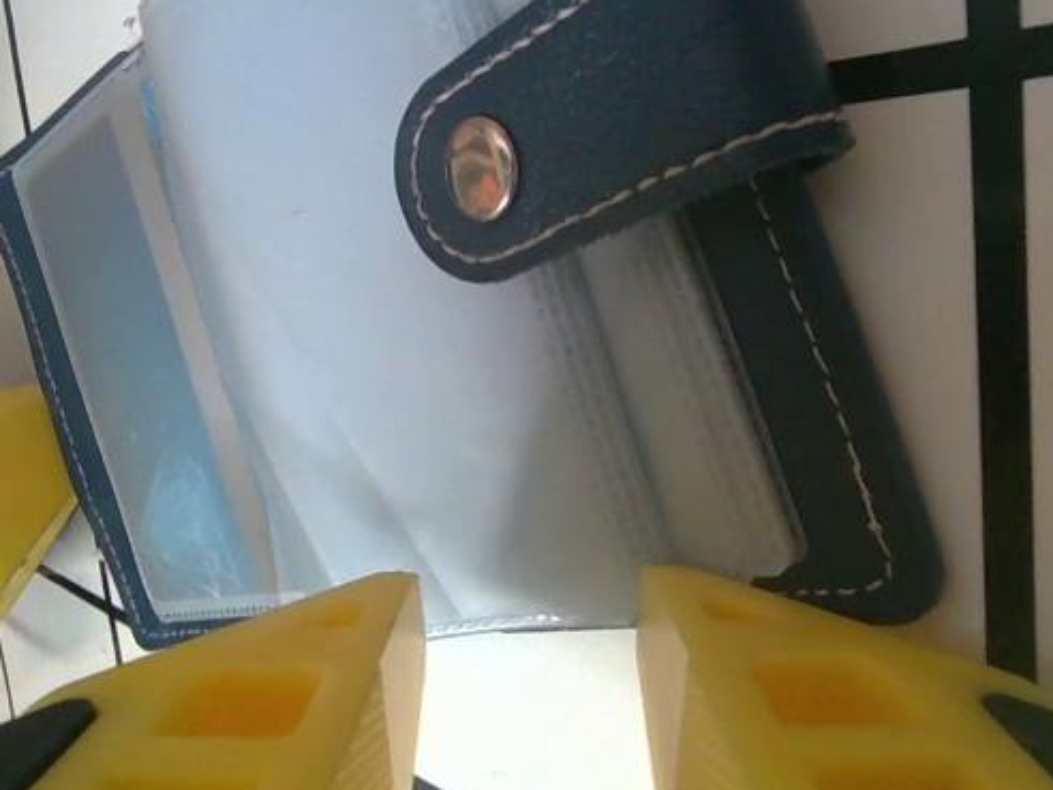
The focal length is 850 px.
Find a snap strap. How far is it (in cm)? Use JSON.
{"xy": [664, 78], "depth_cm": 6.6}
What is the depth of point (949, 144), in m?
0.070
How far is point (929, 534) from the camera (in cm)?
7.5
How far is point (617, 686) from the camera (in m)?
0.104
